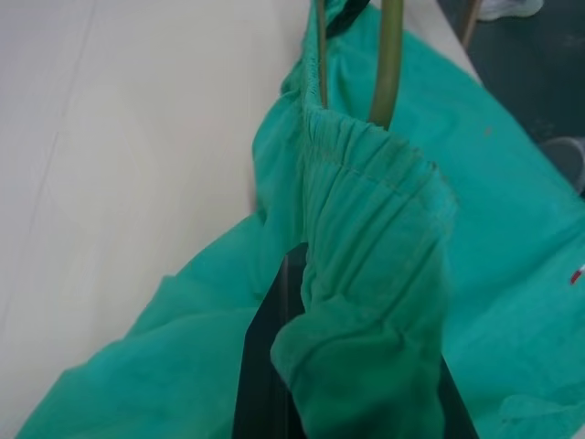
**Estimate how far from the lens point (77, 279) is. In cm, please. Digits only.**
23.4

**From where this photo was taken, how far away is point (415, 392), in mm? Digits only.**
61

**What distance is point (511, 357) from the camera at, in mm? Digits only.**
158

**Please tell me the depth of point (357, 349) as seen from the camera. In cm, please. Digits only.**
6.2

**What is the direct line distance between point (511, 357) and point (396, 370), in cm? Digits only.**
13.0

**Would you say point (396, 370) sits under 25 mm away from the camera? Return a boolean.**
False

